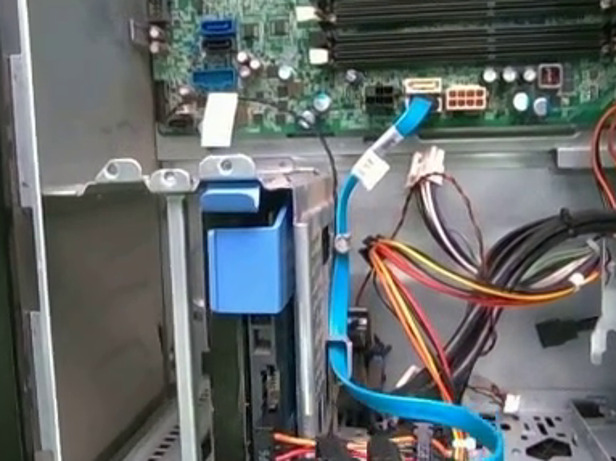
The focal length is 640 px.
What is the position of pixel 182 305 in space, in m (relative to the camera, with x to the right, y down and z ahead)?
(-0.039, 0.024, 0.201)

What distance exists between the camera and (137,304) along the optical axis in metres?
0.322

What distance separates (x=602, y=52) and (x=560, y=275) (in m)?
0.109

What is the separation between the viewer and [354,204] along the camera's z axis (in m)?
0.339

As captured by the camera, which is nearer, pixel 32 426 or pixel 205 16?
pixel 32 426

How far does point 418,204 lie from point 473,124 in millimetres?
49

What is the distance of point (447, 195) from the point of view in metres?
0.330

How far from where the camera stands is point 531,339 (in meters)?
0.339

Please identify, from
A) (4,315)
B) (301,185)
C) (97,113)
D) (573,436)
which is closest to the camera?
(4,315)

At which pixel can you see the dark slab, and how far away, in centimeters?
(261,389), 20.3 centimeters

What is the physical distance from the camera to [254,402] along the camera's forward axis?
203 mm

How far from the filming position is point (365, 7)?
0.309 m

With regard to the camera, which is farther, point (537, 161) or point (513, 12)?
point (537, 161)

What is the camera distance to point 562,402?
34.1cm

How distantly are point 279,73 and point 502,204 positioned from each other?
0.438 feet

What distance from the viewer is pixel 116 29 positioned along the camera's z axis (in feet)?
0.983

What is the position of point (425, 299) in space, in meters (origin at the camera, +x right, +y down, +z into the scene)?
(0.062, 0.036, 0.335)

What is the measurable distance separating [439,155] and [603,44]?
9.2 centimetres
